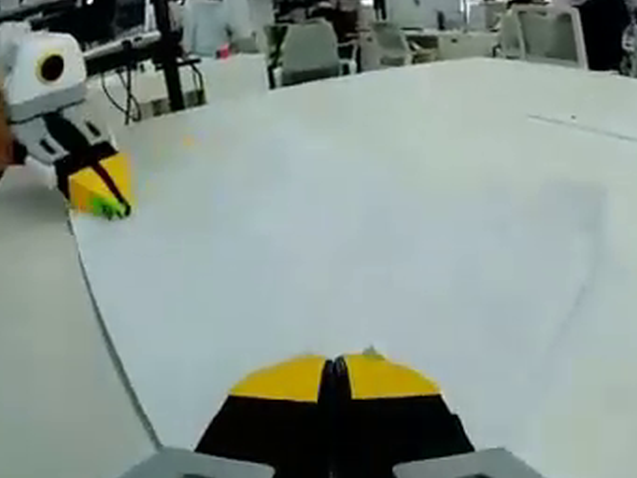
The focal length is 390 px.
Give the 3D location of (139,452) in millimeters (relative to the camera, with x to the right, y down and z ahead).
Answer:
(-57, 71, 104)

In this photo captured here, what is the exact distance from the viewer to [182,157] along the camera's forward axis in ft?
1.227

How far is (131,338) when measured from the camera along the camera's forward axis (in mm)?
153

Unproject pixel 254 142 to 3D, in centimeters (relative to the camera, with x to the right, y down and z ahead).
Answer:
(-6.6, -9.8, 39.3)

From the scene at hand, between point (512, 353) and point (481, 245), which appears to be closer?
point (512, 353)

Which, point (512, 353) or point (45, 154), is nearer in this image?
point (512, 353)

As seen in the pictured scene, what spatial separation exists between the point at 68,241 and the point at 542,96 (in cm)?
60.7

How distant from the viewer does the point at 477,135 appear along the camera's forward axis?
1.127 ft

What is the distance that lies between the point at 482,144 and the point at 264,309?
252 millimetres

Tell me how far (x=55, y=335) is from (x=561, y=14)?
228.1cm

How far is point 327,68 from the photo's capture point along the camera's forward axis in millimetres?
2921

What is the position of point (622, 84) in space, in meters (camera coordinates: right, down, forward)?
(0.608, -0.282, 0.563)

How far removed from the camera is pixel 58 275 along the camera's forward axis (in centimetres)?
19.9

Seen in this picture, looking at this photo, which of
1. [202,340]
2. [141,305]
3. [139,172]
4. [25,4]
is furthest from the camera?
[25,4]

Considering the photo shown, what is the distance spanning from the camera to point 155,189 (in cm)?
30.4

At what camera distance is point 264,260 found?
0.656ft

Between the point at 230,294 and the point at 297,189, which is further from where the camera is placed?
the point at 297,189

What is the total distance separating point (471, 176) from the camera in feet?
0.857

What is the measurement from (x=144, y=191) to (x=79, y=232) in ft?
0.242

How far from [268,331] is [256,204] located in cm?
12.2

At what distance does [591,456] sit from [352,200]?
199 millimetres

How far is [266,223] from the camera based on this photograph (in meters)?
0.234

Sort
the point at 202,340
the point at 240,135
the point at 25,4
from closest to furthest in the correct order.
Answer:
the point at 202,340 < the point at 240,135 < the point at 25,4
